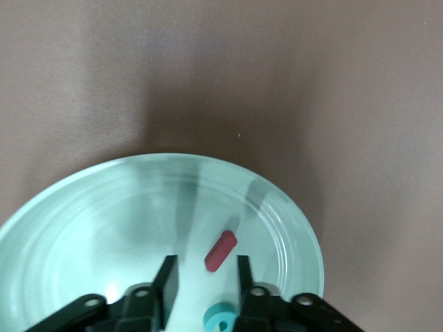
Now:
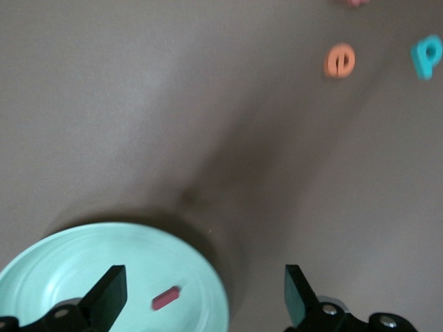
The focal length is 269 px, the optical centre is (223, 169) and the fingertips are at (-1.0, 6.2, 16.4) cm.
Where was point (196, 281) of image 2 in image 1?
[252, 212]
